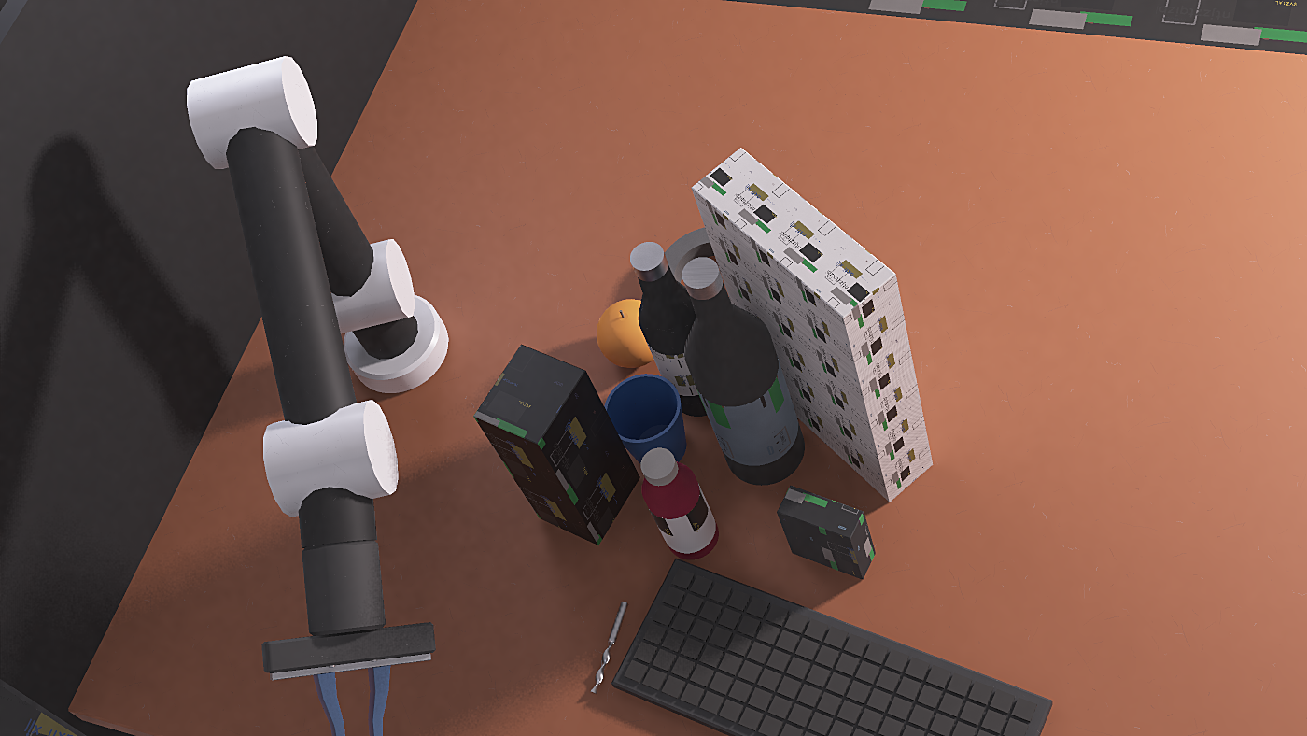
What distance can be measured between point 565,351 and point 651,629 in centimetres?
32.9

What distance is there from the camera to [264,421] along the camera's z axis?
5.798 feet

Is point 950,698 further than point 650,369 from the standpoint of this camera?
No

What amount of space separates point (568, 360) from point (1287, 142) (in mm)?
734

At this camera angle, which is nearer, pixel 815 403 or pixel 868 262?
pixel 868 262

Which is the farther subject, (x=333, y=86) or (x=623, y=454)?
(x=333, y=86)

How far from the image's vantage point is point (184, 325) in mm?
1716

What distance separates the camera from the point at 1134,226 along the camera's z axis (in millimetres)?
1650

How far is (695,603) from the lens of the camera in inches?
60.36

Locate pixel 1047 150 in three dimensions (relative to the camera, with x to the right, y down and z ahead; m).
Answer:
(0.396, -0.218, 1.718)

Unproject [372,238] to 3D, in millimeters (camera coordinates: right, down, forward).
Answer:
(-306, -140, 1861)

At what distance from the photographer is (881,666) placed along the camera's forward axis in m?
1.47

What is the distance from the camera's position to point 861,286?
1307 millimetres

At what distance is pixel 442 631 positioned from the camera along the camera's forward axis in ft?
5.24

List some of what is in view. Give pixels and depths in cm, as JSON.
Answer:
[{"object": "bottle", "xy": [678, 505], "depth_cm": 148.8}, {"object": "box", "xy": [821, 319], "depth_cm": 134.7}]

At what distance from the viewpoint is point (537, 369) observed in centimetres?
147.5

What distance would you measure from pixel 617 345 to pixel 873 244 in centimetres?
27.9

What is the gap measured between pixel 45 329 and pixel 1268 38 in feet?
6.57
